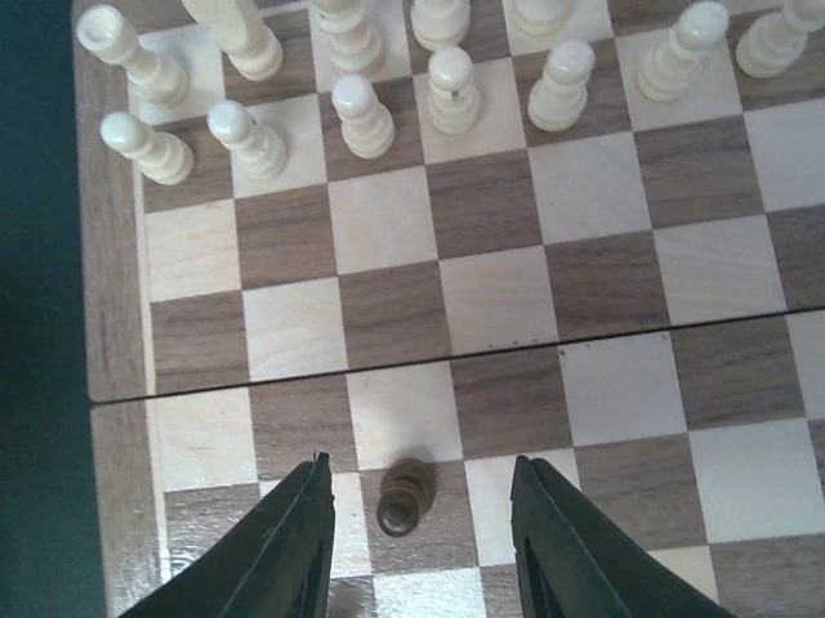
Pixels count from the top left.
With respect to the gripper tips, the lateral displacement of the pale chessmen is 0.6 inches to the left.
To be level with the dark pawn, the gripper must still advance 0.6 inches.
Before approaching the dark pawn, the arm must first move 0.2 inches to the left and 0.8 inches down.
